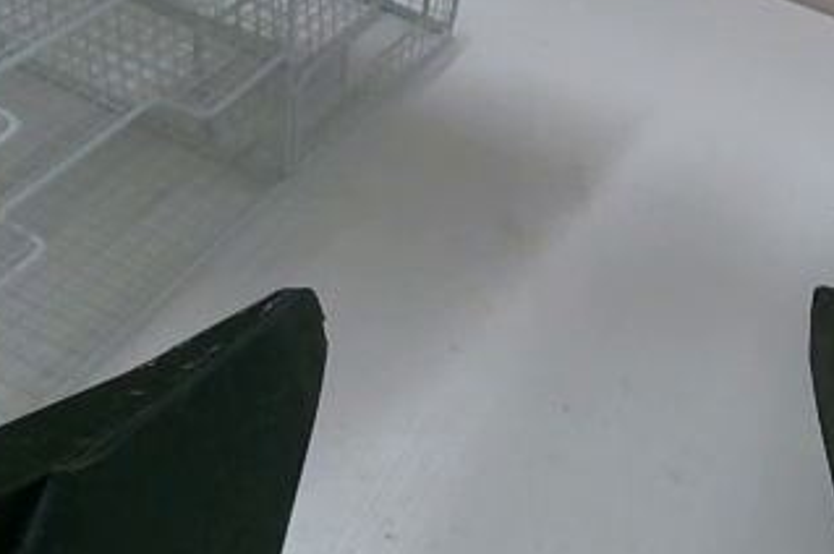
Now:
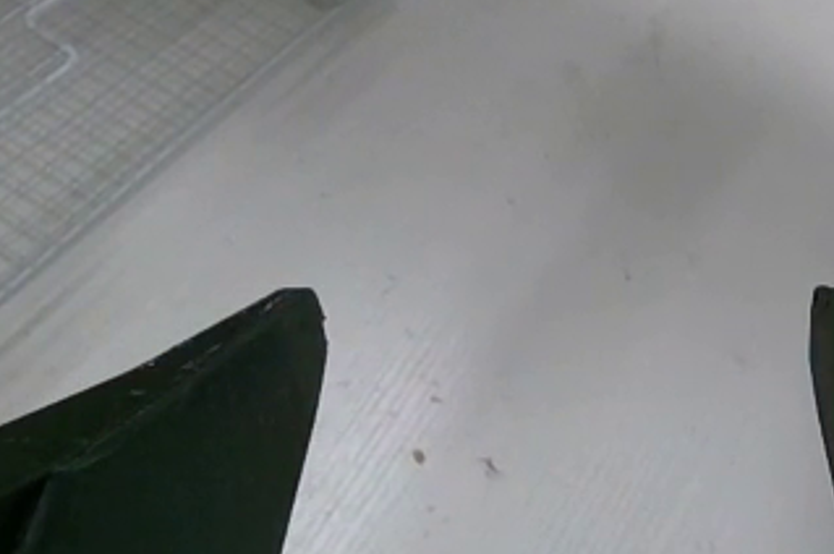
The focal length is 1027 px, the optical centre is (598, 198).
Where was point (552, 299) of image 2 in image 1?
[496, 433]
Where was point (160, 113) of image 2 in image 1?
[123, 291]
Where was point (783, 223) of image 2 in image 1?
[709, 344]
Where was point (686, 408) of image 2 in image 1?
[627, 526]
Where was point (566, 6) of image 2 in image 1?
[497, 162]
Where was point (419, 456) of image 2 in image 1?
out of view
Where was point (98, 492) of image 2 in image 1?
on the gripper
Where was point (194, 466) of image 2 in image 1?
on the gripper
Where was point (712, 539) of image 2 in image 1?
out of view
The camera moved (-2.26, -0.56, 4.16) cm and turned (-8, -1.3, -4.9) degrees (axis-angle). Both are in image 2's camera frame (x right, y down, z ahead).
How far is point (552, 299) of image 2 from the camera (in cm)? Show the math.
Same point in image 1: (496, 433)
Lens distortion: small
Corrected for the turn = (496, 433) rotated by (8, 1.3, 4.9) degrees = (508, 277)
Disparity in x = 508 - 552 = -44 px
Pixels from centre = 508 - 598 = -90 px
Depth = (focal length * move right - pixels from centre * move ahead) / disparity = (1027 * (-2.26) - (-90) * 4.16) / (-44) = (-2321.02 - (-374.4)) / (-44) = -1946.62 / (-44) = 44.2 cm
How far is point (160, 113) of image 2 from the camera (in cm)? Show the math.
Same point in image 1: (123, 291)
Lens distortion: small
Corrected for the turn = (123, 291) rotated by (8, 1.3, 4.9) degrees = (151, 108)
Disparity in x = 151 - 160 = -9 px, too small to triangulate
Estimated depth ~ 44.9 cm
